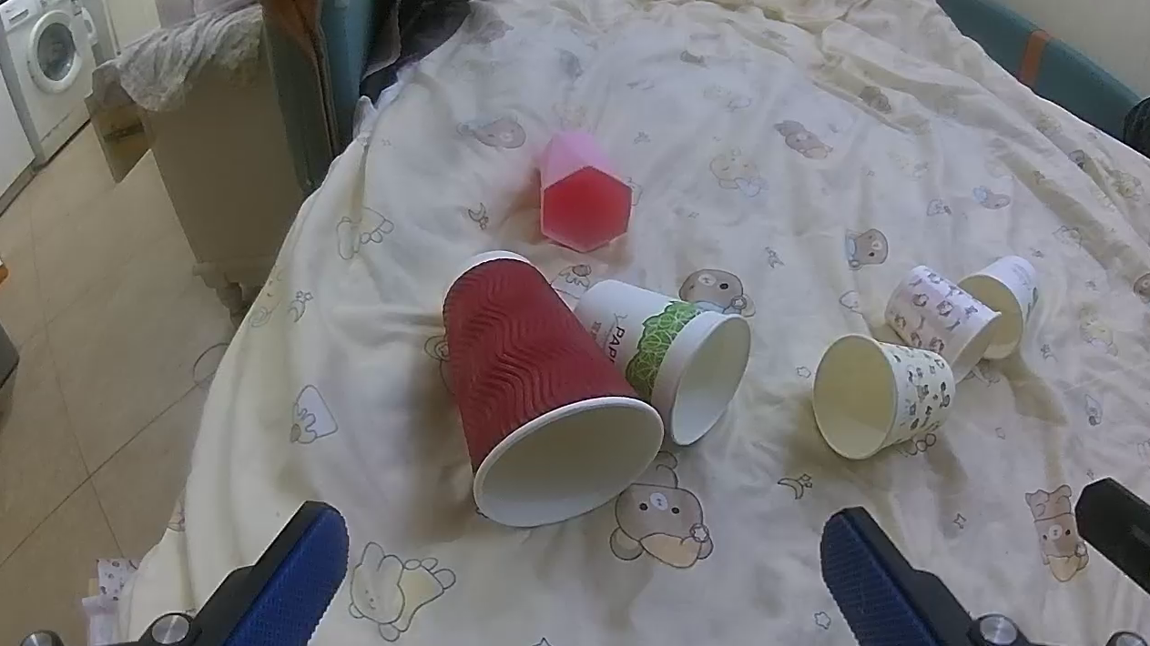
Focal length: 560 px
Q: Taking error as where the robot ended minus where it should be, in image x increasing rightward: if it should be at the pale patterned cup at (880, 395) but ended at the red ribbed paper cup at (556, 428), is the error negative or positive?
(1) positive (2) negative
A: 2
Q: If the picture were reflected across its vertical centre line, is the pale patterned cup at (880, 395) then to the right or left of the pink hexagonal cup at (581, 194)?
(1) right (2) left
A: 2
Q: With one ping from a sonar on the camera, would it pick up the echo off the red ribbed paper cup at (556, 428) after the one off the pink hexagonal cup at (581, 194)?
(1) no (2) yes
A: 1
